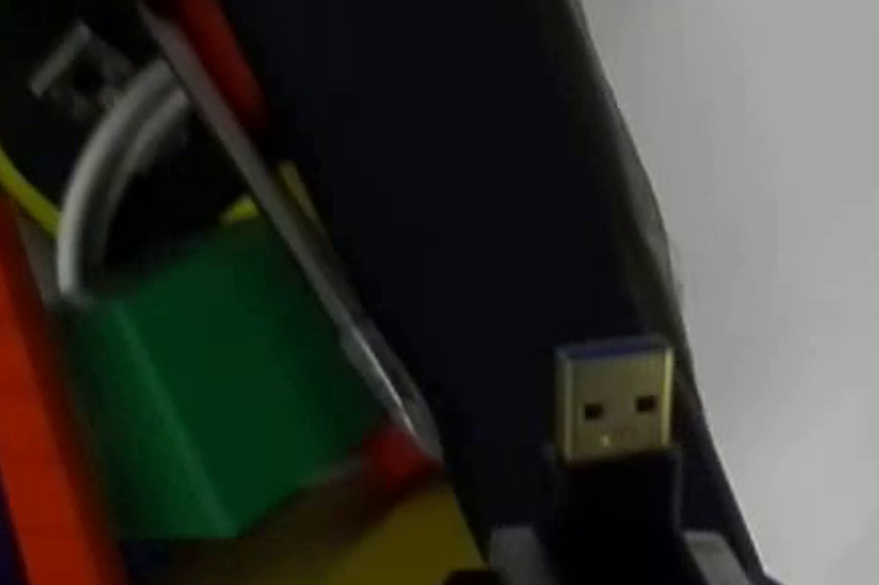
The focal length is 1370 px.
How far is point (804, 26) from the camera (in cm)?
33.3
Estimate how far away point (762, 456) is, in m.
0.392
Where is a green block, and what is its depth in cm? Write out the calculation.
Pixel: (224, 402)
Edge pixels: (142, 276), (270, 511)
Apparent span = sqrt((270 - 142)**2 + (511 - 276)**2) = 268 px
Actual span ~ 5.2 cm
Depth = focal length * actual span / apparent span = 1370 * 5.2 / 268 = 26.6 cm
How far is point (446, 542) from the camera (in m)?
0.320
